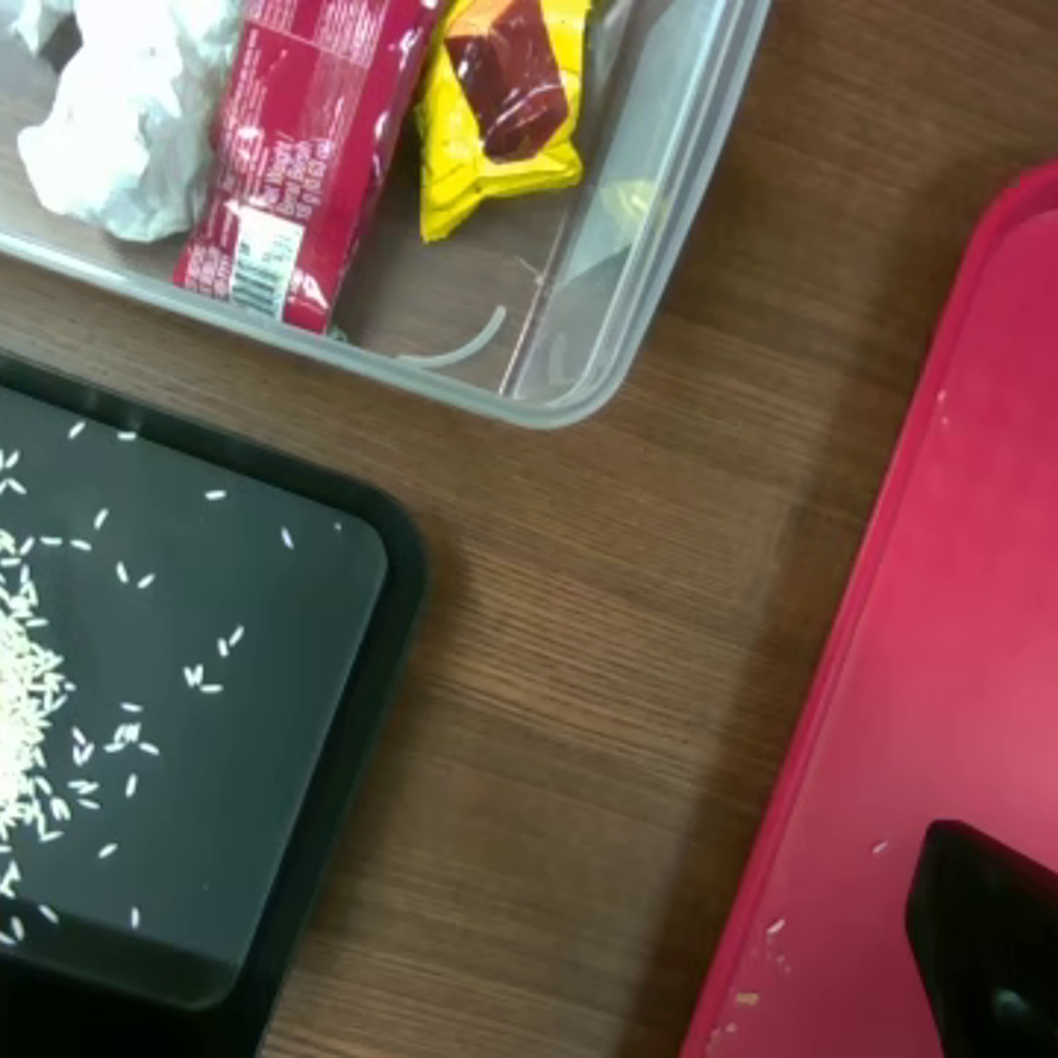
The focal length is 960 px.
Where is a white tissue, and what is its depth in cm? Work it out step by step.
Position in the image: (119, 151)
Opposite edges: (58, 94), (208, 126)
Apparent size = √((208 - 58)² + (126 - 94)²) = 153 px
Actual size ≈ 3.8 cm
Distance = focal length × actual size / apparent size = 960 × 3.8 / 153 = 23.8 cm
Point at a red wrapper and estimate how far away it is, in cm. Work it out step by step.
Position in the image: (327, 63)
Opposite edges: (222, 115), (387, 170)
Apparent size = √((387 - 222)² + (170 - 115)²) = 174 px
Actual size ≈ 4.6 cm
Distance = focal length × actual size / apparent size = 960 × 4.6 / 174 = 25.4 cm
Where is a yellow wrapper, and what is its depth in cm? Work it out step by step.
Position in the image: (498, 113)
Opposite edges: (418, 120), (574, 120)
Apparent size = 574 - 418 = 156 px
Actual size ≈ 4.5 cm
Distance = focal length × actual size / apparent size = 960 × 4.5 / 156 = 27.7 cm
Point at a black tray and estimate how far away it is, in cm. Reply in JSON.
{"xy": [98, 988], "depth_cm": 29.2}
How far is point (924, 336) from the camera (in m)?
0.321
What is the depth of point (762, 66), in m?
0.312
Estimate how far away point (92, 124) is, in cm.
23.9
